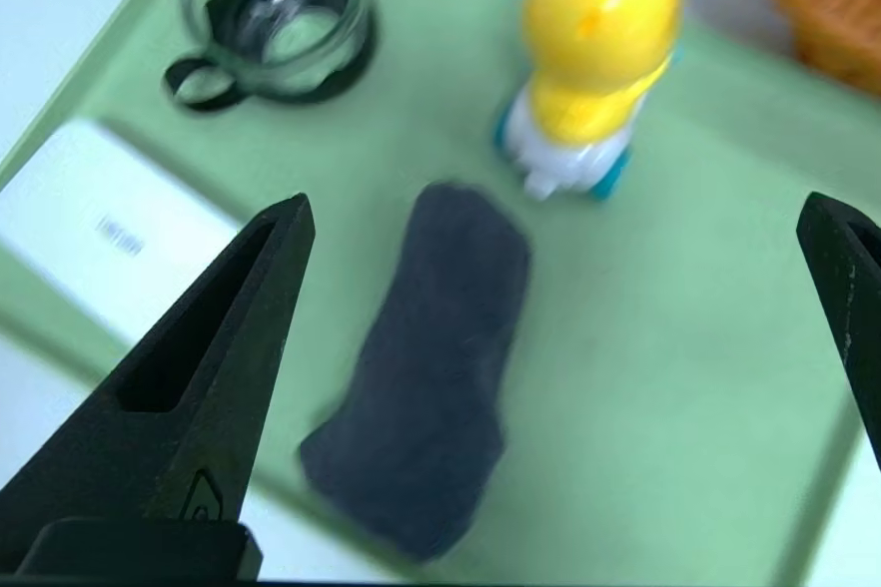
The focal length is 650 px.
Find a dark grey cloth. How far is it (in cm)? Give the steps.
Location: (401, 454)
Edges: (364, 529), (510, 223)
Size in pixels = √((510 - 364)² + (529 - 223)²) = 339 px
Actual size ≈ 11.7 cm
Distance = focal length · actual size / size in pixels = 650 · 11.7 / 339 = 22.4 cm
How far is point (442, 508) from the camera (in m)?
0.221
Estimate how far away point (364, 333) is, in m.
0.285
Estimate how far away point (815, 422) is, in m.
0.268
